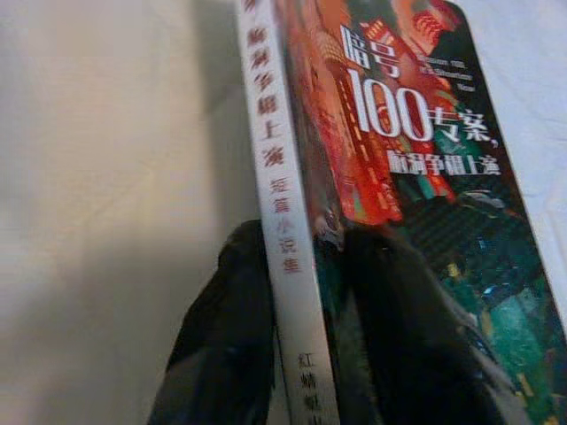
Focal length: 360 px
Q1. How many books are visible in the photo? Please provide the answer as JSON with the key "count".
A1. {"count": 1}

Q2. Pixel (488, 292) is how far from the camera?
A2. Approximately 12.8 cm

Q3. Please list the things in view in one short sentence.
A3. The photo shows a book with a colourful cover, two dark gripper fingers and a pale surface beneath them.

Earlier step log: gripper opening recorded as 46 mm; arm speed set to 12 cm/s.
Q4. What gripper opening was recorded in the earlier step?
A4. The recorded gripper opening was 46 mm.

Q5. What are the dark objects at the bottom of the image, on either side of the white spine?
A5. The gripper's fingers

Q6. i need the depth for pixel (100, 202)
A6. Approximately 10.2 cm

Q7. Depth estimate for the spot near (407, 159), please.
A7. Approximately 13.1 cm

